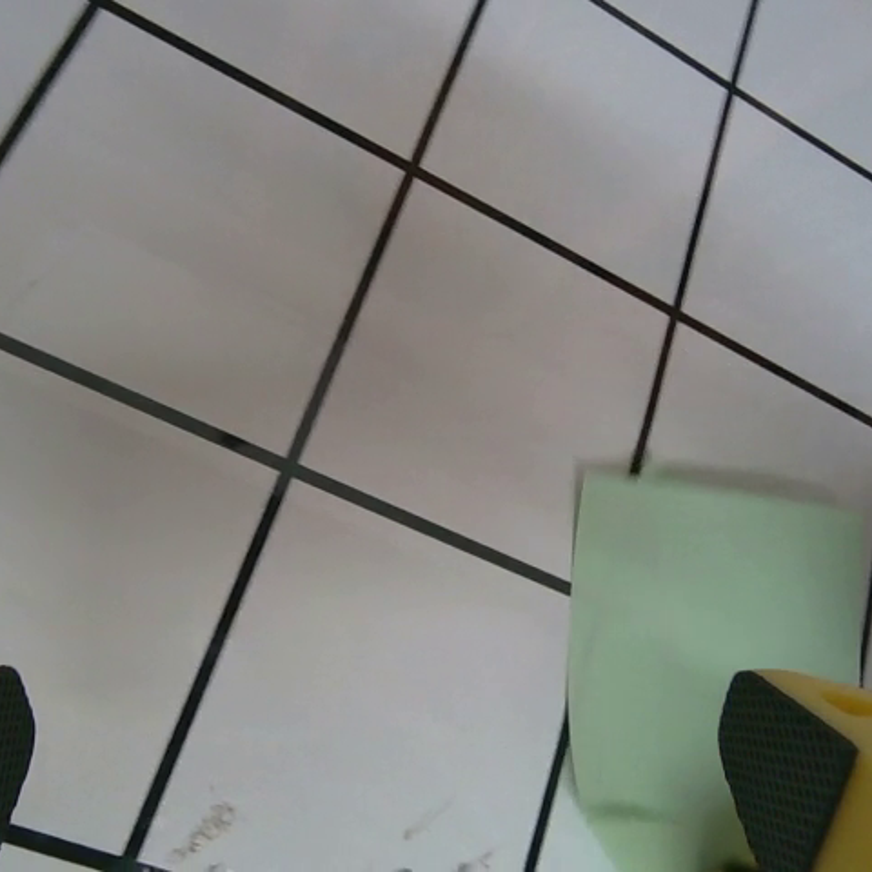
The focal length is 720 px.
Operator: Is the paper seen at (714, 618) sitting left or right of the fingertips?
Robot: Right.
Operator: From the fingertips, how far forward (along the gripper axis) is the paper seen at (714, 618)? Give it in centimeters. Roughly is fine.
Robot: 10 centimeters.
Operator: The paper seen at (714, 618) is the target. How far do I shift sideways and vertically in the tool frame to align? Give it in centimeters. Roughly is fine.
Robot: Right: 11 centimeters and down: 7 centimeters.
